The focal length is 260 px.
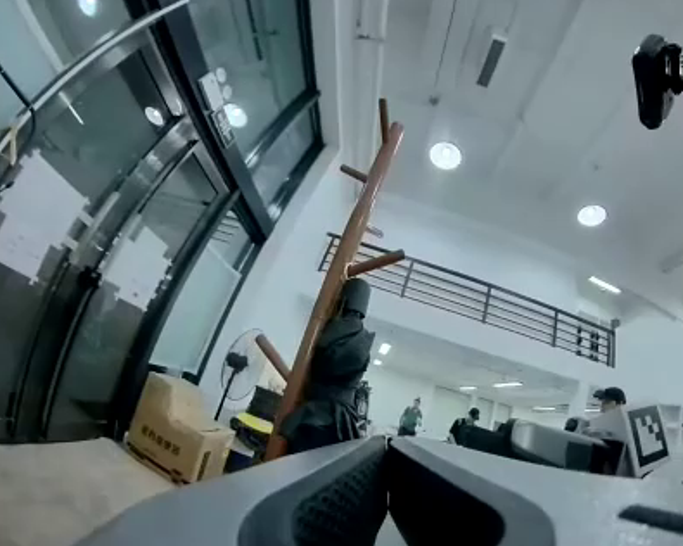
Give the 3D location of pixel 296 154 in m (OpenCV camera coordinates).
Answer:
(-0.662, -1.702, 3.692)

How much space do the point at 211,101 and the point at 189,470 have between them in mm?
2631

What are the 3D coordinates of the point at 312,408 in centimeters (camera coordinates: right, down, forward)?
(-3.6, 15.0, 26.8)

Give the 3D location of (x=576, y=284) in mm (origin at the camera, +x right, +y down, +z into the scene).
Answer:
(4752, 71, 4084)

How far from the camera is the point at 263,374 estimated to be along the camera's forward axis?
9.871ft

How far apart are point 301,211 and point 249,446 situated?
2767mm

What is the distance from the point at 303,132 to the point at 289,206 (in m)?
1.135

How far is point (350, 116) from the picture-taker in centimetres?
368.3

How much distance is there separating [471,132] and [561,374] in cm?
431.9

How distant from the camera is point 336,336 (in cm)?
31.1

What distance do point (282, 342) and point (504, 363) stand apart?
368.0cm

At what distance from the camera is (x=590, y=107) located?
2409 millimetres

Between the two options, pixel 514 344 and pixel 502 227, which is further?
pixel 502 227

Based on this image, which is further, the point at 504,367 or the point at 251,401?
the point at 504,367

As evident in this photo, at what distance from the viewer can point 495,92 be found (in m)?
3.018

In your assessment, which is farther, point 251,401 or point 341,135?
point 341,135

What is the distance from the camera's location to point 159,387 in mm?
1689

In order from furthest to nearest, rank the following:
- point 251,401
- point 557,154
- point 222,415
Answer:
1. point 557,154
2. point 251,401
3. point 222,415

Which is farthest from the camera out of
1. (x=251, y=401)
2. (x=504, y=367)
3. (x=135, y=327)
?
(x=504, y=367)

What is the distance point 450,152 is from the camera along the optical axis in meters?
3.684

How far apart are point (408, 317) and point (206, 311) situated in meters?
2.803

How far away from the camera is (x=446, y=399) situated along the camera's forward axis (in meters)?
5.769

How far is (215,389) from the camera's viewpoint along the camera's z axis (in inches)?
99.07
